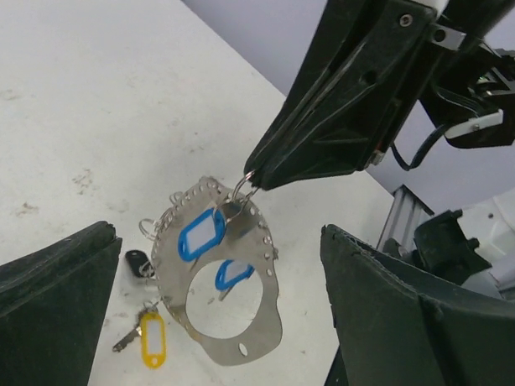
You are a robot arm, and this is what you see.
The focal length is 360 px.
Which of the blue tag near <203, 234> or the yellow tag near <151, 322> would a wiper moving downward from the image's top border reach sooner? The blue tag.
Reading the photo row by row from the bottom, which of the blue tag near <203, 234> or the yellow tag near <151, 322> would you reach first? The yellow tag.
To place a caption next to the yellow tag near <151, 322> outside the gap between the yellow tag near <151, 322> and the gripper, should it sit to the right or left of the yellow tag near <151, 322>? Left.
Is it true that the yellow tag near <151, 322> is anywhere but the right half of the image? Yes.
